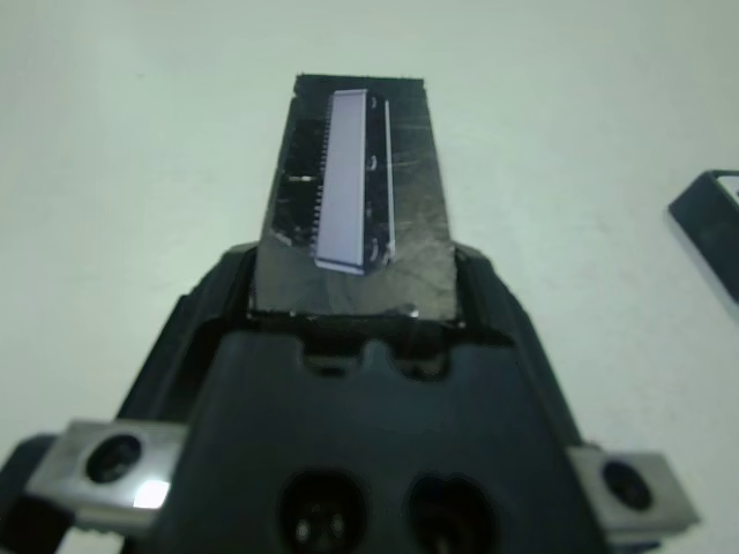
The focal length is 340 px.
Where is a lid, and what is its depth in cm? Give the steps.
Pixel: (352, 185)
Edges: (271, 193), (443, 200)
Span in the image = √((443 − 271)² + (200 − 193)²) = 172 px
Physical span ≈ 4.9 cm
Depth = focal length × physical span / span in the image = 340 × 4.9 / 172 = 9.7 cm
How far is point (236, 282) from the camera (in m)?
0.08
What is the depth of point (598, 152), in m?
0.16
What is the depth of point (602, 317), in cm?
11.3
